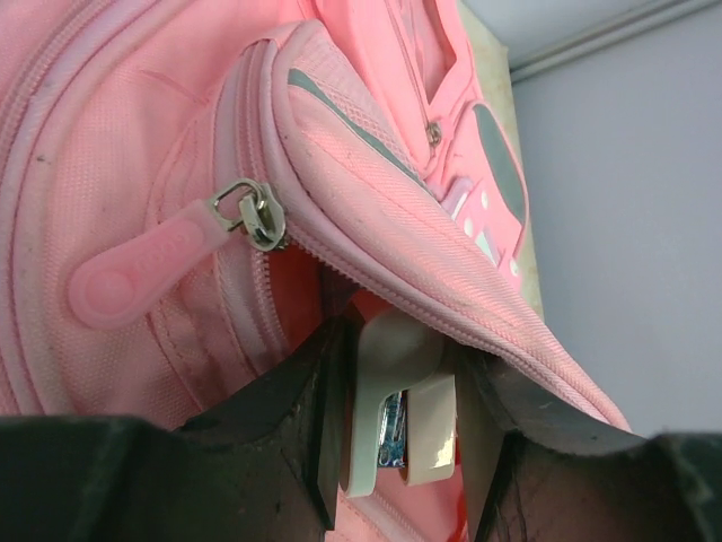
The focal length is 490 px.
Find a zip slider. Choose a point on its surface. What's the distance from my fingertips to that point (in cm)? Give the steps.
Where the fingertips would meet: pixel (399, 334), depth ≈ 14.9 cm
Zip slider: pixel (126, 277), depth ≈ 10.4 cm
Forward = object depth − fingertip depth = 10.4 − 14.9 = -4.5 cm
Right of the fingertips ≈ -5.9 cm
Down from the fingertips ≈ -1.8 cm
Distance = √(forward² + right² + down²) = √((-4.5)² + (-5.9)² + (-1.8)²) = 7.6 cm
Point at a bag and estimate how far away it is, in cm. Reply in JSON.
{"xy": [104, 107], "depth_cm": 11.9}
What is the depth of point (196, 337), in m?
0.117
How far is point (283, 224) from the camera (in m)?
0.103
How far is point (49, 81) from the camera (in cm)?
11.1
